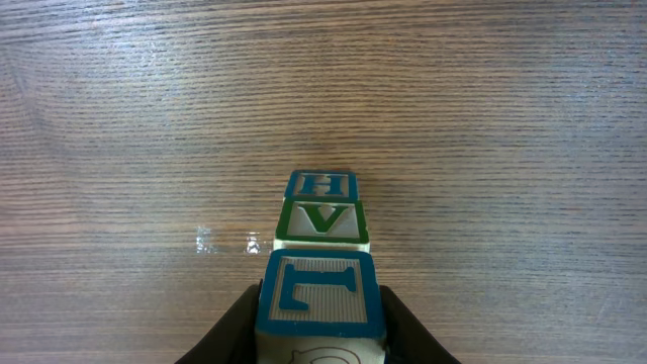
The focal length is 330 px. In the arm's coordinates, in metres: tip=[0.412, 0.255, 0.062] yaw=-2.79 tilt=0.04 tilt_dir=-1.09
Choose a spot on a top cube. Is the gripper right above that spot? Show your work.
Top cube: at (319, 294)
Where the gripper would land: (321, 196)
Gap right in the picture ≈ 0.000 m
Gap up in the picture ≈ 0.012 m, ignoring height (the point only appears below the landing spot because of the viewpoint)
Picture right, in the arm's axes = (cos(yaw), sin(yaw)) = (cos(-2.79), sin(-2.79)) = (-0.939, -0.344)
Picture up, in the arm's axes = (-sin(yaw), cos(yaw)) = (0.344, -0.939)
Move = gap right × picture right + gap up × picture up = 0.000 × (-0.939, -0.344) + 0.012 × (0.344, -0.939) = (0.004, -0.011) m
Target = tip + move = (0.412, 0.255) + (0.004, -0.011) = (0.416, 0.244) m
Length of the move = √(0.004² + (-0.011)²) = 0.012 m
Lined up (within 0.02 m)? 0.012 < 0.02, so yes
